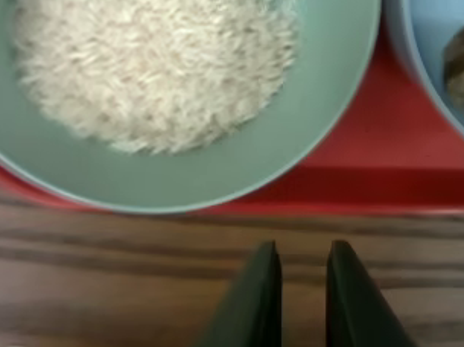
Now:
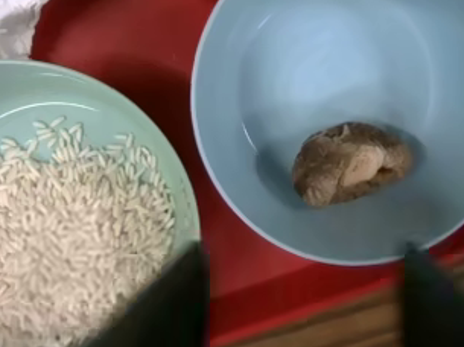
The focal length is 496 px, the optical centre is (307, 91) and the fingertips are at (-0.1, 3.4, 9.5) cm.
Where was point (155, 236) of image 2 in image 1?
[269, 69]
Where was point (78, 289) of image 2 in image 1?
[177, 91]
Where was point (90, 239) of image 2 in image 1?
[207, 41]
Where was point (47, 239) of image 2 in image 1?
[162, 22]
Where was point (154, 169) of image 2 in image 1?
out of view
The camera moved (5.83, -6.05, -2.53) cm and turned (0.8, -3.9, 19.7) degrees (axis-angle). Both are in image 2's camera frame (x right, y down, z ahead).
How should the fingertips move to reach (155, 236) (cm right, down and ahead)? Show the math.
Match in image 1: (269, 69)
Lens distortion: small
Without the rotation = (269, 69) rotated by (-0.8, 3.9, -19.7) degrees = (298, 84)
Shift in y = 84 − 236 = -152 px
Pixels from centre = 84 − 91 = -7 px
Depth = (focal length × move down − pixels from centre × move ahead) / shift = (496 × (-6.05) − (-7) × (-2.53)) / (-152) = (-3000.8 − 17.71) / (-152) = -3018.51 / (-152) = 19.9 cm
Right of the camera = (x − centre x) × depth / focal length = (155 − 307) × 19.9 / 496 = -6.1 cm
Down from the camera = (y − centre y) × depth / focal length = (236 − 91) × 19.9 / 496 = 5.8 cm
From the fingertips = (right, down, depth) − fingertips = (-6.1, 5.8, 19.9) − (-0.1, 3.4, 9.5) = (-6.0, 2.4, 10.4) cm
Between the fingers? no
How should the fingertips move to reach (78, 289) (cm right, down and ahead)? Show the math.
Match in image 1: (177, 91)
Lens distortion: small
Without the rotation = (177, 91) rotated by (-0.8, 3.9, -19.7) degrees = (220, 135)
Shift in y = 135 − 289 = -154 px
Pixels from centre = 135 − 91 = 44 px
Depth = (focal length × move down − pixels from centre × move ahead) / shift = (496 × (-6.05) − 44 × (-2.53)) / (-154) = (-3000.8 − (-111.32)) / (-154) = -2889.48 / (-154) = 18.8 cm
Right of the camera ≈ -8.8 cm
Down from the camera ≈ 7.6 cm
From the fingertips = (right, down, depth) − fingertips = (-8.8, 7.6, 18.8) − (-0.1, 3.4, 9.5) = (-8.7, 4.2, 9.3) cm
Between the fingers? no
